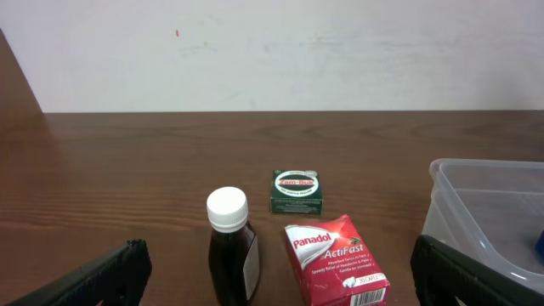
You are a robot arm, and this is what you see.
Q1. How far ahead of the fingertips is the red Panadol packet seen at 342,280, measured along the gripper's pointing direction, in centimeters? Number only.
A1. 8.8

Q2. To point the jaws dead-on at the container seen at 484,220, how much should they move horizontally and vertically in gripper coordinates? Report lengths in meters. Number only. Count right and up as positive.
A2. 0.223, -0.118

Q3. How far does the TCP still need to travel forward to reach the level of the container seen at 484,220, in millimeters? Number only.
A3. 157

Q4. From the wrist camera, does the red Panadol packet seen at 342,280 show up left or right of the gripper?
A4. right

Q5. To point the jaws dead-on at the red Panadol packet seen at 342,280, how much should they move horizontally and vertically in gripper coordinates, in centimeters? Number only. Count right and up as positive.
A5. 5.8, -12.2

